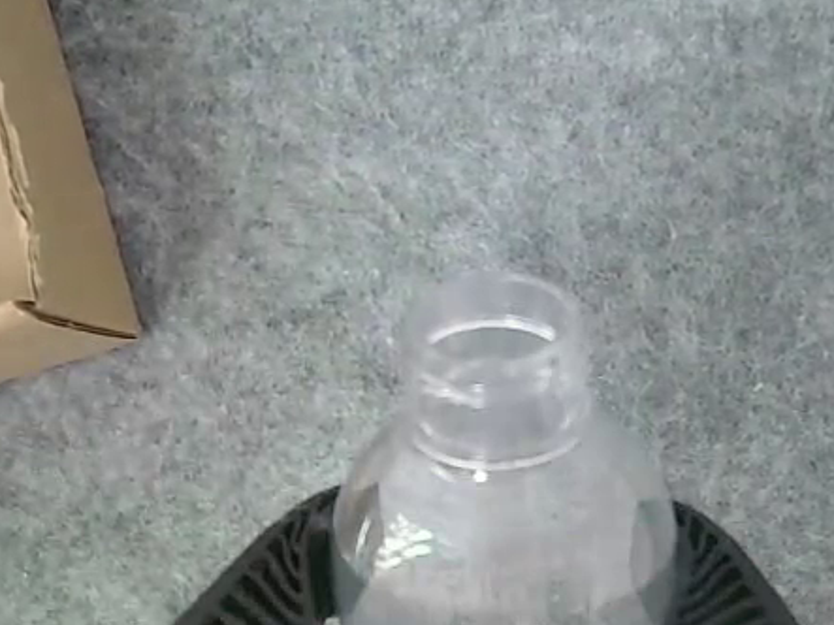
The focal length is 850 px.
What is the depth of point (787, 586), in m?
0.215
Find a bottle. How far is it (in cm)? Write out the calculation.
Pixel: (503, 563)
Endpoints: (336, 550), (673, 550)
Size in the image = 673 - 336 = 337 px
Physical size ~ 4.7 cm
Distance from the camera = focal length * physical size / size in the image = 850 * 4.7 / 337 = 11.9 cm
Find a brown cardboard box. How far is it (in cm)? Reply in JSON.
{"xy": [14, 136], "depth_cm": 17.0}
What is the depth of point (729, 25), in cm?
22.0
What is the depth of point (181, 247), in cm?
21.8
